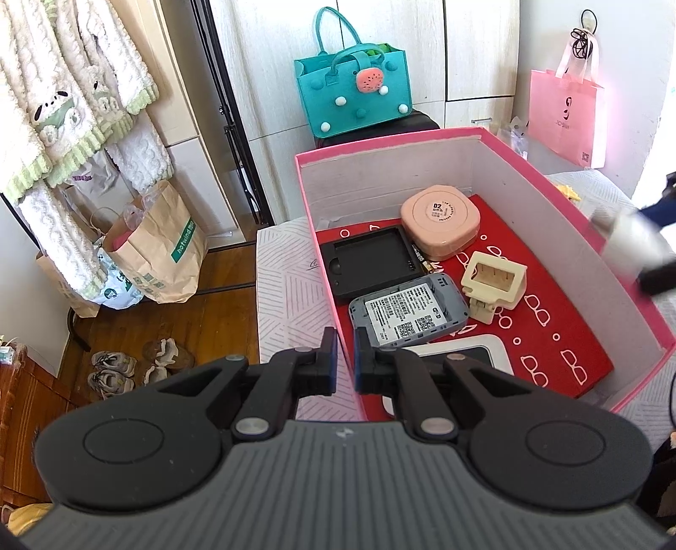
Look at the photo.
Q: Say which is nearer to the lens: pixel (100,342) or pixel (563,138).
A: Looks like pixel (563,138).
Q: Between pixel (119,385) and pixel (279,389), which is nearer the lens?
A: Closer: pixel (279,389)
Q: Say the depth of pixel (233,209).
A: Around 123.2 centimeters.
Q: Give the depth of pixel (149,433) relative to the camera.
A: Roughly 5.0 centimeters from the viewpoint.
